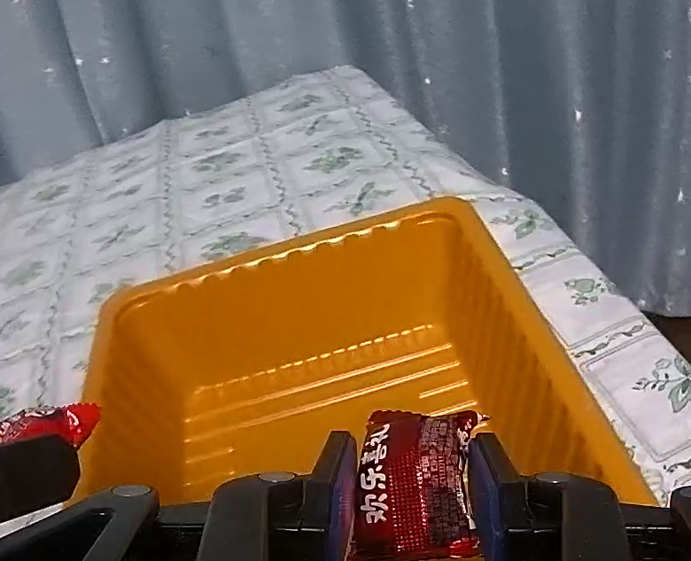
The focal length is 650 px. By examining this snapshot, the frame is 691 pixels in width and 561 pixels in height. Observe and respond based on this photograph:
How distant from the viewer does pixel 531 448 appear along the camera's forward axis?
26.1 centimetres

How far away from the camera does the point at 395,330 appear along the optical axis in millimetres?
379

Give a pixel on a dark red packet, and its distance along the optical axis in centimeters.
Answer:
(415, 497), 12.9 centimeters

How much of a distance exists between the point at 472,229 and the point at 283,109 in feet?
1.439

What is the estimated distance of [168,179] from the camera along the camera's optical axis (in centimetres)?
63.3

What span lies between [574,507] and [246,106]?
0.729 metres

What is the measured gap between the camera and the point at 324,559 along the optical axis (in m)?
0.091

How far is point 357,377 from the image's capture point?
0.359 meters

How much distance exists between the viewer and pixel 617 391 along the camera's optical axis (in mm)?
303

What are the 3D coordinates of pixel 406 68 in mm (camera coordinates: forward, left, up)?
(915, -83, 303)

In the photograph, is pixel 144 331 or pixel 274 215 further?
pixel 274 215

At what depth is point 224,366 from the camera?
0.376 m

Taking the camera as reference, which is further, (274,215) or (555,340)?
(274,215)

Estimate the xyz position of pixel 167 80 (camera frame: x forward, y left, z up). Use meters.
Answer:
(0.831, 0.238, 0.263)

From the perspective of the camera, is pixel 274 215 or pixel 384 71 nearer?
pixel 274 215

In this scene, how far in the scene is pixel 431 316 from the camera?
1.235 ft

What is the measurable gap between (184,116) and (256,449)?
63.1 centimetres

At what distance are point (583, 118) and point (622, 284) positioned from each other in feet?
1.662
